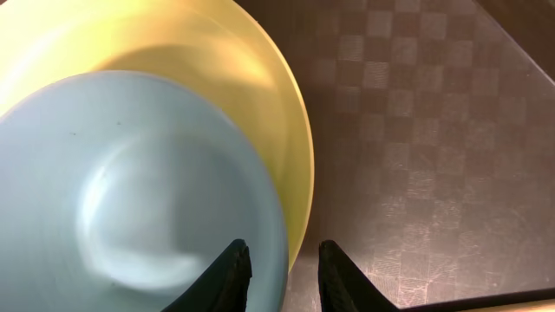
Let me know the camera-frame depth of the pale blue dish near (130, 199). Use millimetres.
Its depth is about 128 mm.
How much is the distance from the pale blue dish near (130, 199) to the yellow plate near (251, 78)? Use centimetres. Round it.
roughly 8 cm
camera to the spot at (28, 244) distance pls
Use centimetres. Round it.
It's roughly 12 cm from the lens.
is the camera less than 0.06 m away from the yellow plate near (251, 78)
No.
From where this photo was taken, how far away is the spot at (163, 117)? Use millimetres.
About 123 mm from the camera.
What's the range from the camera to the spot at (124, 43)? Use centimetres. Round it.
Its depth is about 13 cm.
